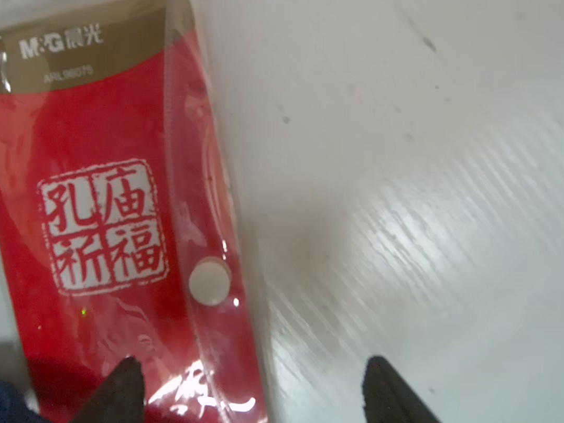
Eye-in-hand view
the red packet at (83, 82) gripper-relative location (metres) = 0.05 to the left, then 0.06 up, then 0.04 forward
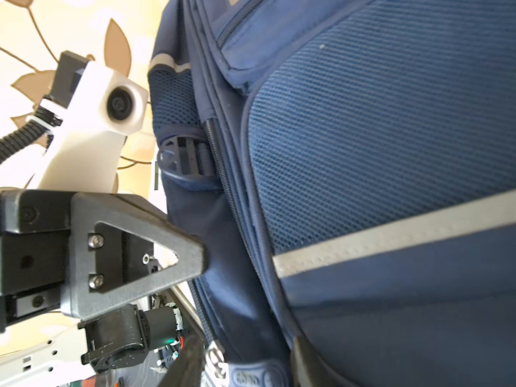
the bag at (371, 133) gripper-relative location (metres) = 0.05 to the right, then 0.07 up, then 0.03 forward
